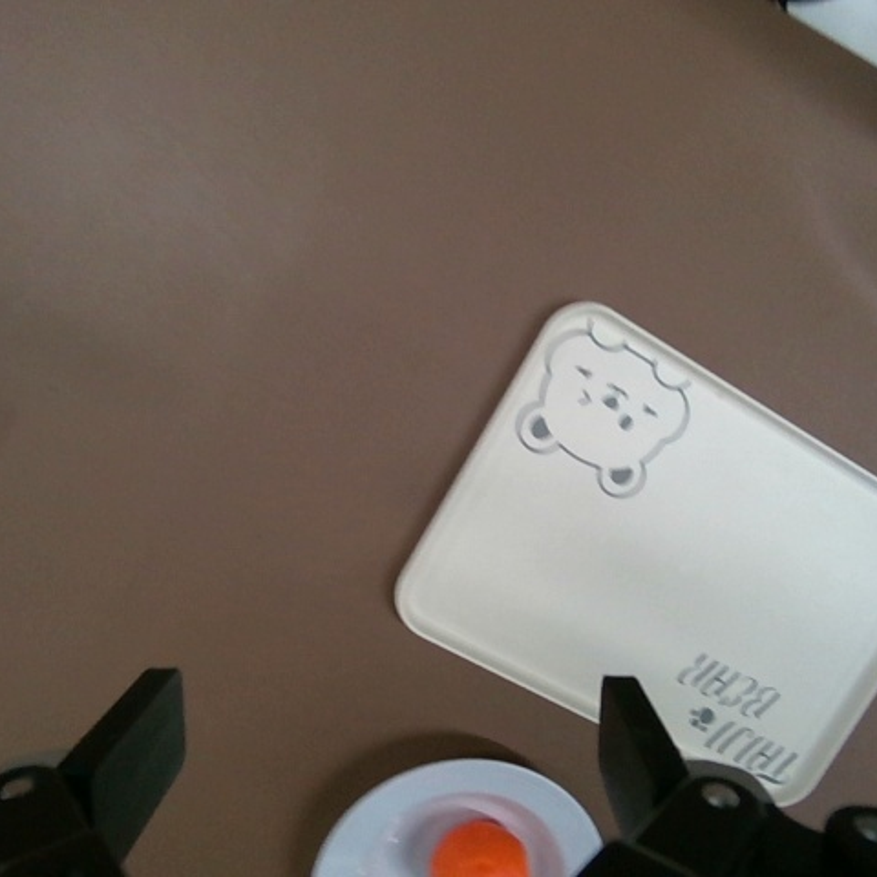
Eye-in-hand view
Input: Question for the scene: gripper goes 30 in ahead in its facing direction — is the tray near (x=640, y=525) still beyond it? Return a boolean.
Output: False
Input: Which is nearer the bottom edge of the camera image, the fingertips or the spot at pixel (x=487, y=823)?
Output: The spot at pixel (x=487, y=823) is closer to the bottom edge than the fingertips.
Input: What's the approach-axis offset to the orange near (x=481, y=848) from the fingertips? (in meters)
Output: Roughly 0.319 m ahead of the tips.
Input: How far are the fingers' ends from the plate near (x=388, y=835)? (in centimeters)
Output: Looks like 42.1 cm.
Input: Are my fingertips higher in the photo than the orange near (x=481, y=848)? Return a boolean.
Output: True.
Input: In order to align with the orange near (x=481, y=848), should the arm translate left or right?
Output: I'd say right.
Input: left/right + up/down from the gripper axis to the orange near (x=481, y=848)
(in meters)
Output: Shift 0.042 m to the right and 0.255 m down.
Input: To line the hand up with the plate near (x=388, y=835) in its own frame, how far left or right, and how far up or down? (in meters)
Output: In the gripper's own frame, pointing the fingers straight at the plate near (x=388, y=835) calls for a shift of 0.026 m to the left and 0.255 m down.
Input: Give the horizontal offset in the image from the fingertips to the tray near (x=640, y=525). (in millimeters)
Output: 159 mm to the right or so.
